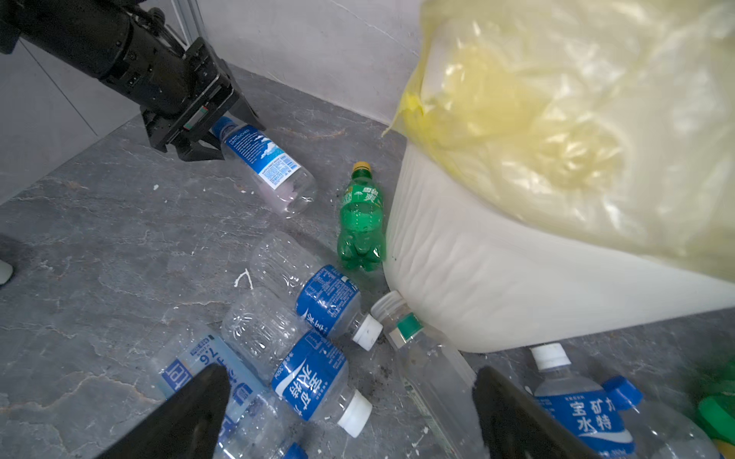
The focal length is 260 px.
Drawing a vertical divider line midway between the small green bottle at [361, 243] and the blue cap at [624, 394], which side of it is the small green bottle at [361, 243] on, left or right? -> Left.
If a spotlight sweeping sideways lit the blue cap at [624, 394] first and then the small green bottle at [361, 243], which way was it moving, left or right? -> Left.
